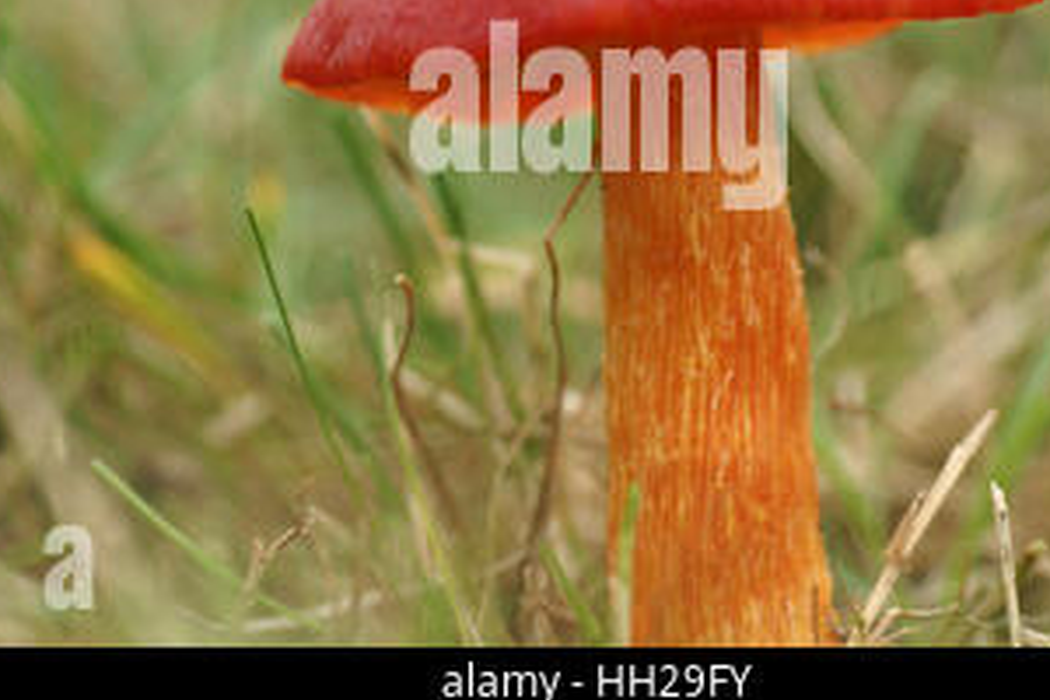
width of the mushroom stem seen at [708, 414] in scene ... 12 millimeters.
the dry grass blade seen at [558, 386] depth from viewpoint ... 151 millimeters.
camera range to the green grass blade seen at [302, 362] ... 148 millimeters.
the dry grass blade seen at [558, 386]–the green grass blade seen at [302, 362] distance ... 17 millimeters.
